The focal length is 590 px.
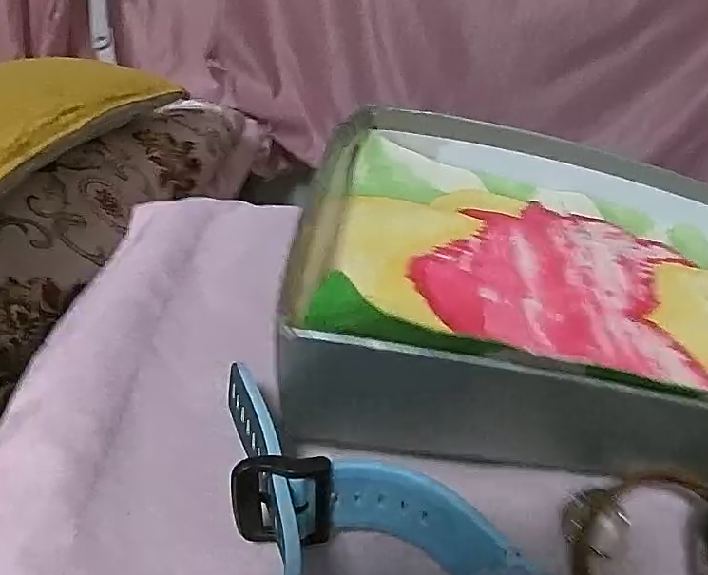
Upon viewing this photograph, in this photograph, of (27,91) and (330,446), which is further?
(27,91)

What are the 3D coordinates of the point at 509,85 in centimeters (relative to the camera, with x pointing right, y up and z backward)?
(32.2, 46.7, -122.2)

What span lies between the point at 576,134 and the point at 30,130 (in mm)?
1125

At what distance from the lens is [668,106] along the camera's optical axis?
3.855 feet

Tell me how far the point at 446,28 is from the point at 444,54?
6.2cm

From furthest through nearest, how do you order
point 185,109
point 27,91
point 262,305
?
point 185,109, point 27,91, point 262,305

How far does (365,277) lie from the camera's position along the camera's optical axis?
225 mm

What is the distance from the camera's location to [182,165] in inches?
31.35

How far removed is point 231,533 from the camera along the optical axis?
131 millimetres

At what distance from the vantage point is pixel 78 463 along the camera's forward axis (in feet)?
0.469

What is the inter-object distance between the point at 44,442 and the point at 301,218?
10.5 cm

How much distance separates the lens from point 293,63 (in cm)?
125.1

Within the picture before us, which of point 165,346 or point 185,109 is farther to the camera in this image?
point 185,109

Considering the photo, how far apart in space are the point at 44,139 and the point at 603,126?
1.146 meters

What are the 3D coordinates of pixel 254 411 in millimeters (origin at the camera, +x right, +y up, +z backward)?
(-25, -30, -143)

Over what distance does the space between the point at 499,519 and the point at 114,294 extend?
15.7cm

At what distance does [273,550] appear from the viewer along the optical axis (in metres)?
0.128

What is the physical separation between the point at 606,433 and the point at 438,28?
1.206m

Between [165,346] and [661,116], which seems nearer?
[165,346]

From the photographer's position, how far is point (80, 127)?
546 mm

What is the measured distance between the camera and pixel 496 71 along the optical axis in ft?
3.977

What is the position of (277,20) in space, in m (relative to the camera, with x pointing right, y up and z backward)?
(-0.177, 0.603, -1.198)

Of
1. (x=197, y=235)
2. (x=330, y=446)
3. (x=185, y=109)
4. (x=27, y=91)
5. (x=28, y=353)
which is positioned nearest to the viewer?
(x=330, y=446)
